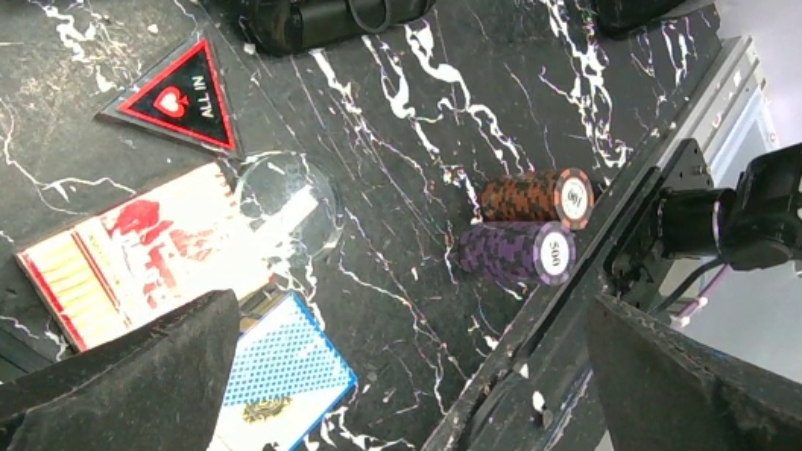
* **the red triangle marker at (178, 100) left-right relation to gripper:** Left.
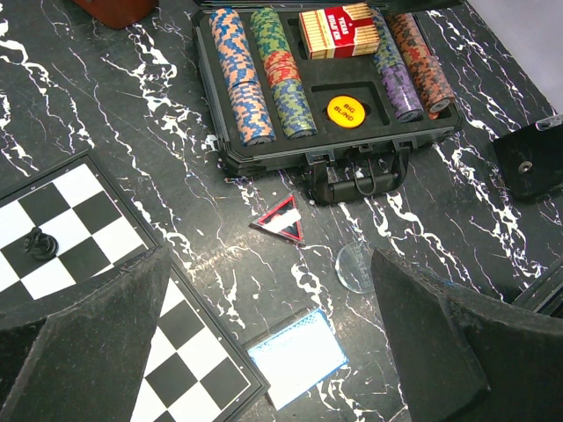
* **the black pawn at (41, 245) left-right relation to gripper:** Left.
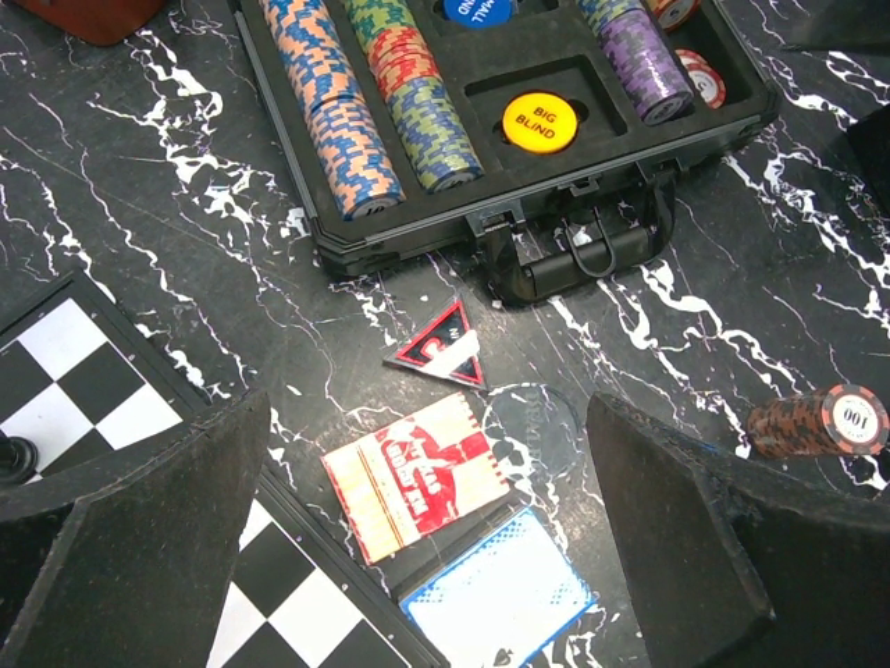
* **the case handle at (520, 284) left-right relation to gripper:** Right.
